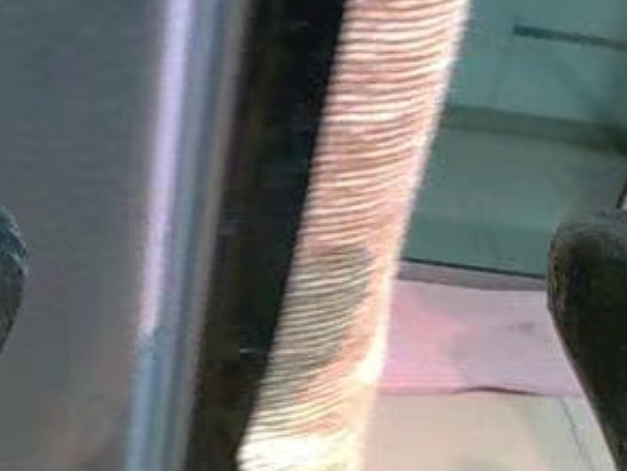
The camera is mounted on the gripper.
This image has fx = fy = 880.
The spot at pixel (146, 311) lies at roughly 128 mm from the camera.
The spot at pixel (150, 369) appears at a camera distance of 130 mm.
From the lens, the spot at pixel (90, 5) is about 109 mm away.
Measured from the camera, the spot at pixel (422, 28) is 103 mm away.
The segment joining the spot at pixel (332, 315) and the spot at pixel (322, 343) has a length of 5 mm.
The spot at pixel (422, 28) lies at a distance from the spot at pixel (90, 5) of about 42 mm.
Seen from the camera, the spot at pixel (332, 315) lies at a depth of 115 mm.
